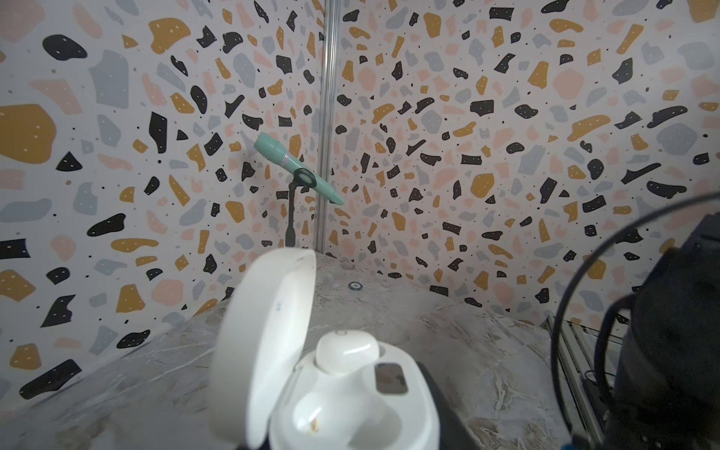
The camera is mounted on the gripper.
Before I do anything, I need to know how wide the white earbud seen at (348, 350) is. (in inches) 0.5 inches
Find the distance between the charging case seen at (293, 407) and the white earbud seen at (348, 350). (in inches) 0.9 inches
Please tell me how long the white earbud seen at (348, 350) is. (in inches) 0.8 inches
